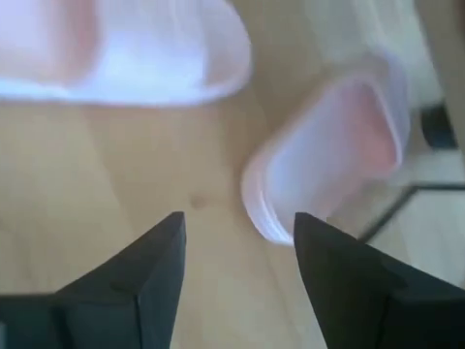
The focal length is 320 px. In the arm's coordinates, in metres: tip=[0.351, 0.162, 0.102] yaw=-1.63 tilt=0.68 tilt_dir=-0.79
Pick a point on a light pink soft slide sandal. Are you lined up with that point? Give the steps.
Light pink soft slide sandal: pixel (337, 148)
Spot straight below the gripper: (148, 221)
Offset right in the image ≈ 0.178 m
Offset up in the image ≈ 0.067 m
Image right, in the arm's axes = (cos(yaw), sin(yaw)) = (cos(-1.63), sin(-1.63)) = (-0.059, -0.998)
Image up, in the arm's axes = (-sin(yaw), cos(yaw)) = (0.998, -0.059)
Move = offset right × image right + offset up × image up = 0.178 × (-0.059, -0.998) + 0.067 × (0.998, -0.059) = (0.056, -0.182) m
New position = tip + move = (0.351, 0.162) + (0.056, -0.182) = (0.407, -0.020) m
Distance to move = √(0.056² + (-0.182)²) = 0.190 m
Lined up (within 0.02 m)? 0.190 ≥ 0.02, so no
